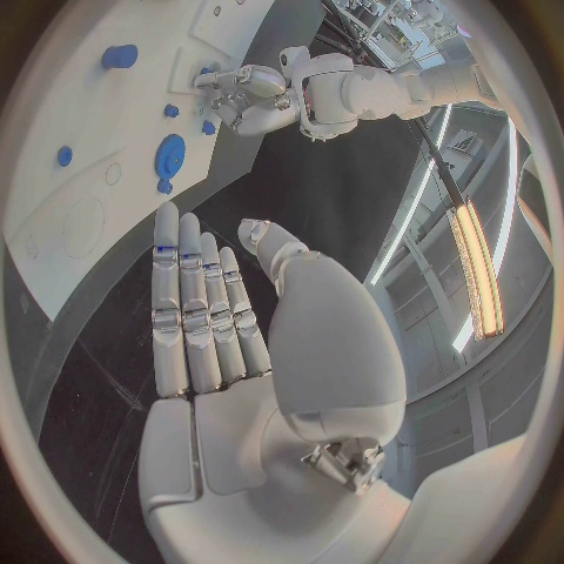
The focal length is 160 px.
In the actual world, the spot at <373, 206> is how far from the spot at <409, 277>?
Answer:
About 205.3 cm, straight-line.
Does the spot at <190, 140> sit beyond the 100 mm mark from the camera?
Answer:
yes
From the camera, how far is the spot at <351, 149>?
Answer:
The depth is 85.4 cm.
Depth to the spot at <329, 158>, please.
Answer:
Its depth is about 87.6 cm.
